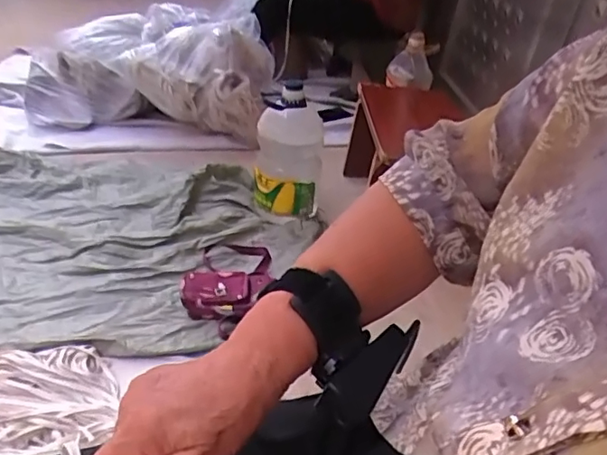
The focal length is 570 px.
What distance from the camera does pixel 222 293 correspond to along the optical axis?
1.130 meters

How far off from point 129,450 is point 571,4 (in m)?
1.388

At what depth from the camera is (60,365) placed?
3.054 feet

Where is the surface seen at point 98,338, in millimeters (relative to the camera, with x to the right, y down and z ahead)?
(-373, 202, 1025)

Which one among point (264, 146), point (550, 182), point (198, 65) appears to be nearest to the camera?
point (550, 182)

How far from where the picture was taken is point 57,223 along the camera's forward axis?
1.380 m

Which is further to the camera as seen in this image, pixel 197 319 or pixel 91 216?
pixel 91 216

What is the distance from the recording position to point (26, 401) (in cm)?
85.9

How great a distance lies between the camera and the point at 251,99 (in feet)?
6.009

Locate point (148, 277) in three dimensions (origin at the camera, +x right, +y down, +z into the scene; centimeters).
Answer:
(-33.3, 10.8, 121.4)

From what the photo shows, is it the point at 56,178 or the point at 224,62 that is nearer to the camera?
the point at 56,178

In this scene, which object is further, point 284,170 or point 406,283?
point 284,170

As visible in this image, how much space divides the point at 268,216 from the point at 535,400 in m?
1.306

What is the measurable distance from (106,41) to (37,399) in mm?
1707

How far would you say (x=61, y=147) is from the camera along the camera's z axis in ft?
5.982

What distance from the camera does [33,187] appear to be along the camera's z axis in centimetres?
152.4

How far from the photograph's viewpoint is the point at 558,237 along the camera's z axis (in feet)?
0.799

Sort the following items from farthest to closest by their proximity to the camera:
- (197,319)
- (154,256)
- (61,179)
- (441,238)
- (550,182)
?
1. (61,179)
2. (154,256)
3. (197,319)
4. (441,238)
5. (550,182)

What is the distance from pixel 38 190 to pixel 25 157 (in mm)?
217

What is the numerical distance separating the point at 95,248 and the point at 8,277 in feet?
0.596

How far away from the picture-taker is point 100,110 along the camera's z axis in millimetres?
2020

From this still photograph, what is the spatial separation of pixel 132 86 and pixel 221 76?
38.8 cm

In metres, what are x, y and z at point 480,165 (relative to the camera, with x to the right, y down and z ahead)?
(0.109, -0.038, 0.348)
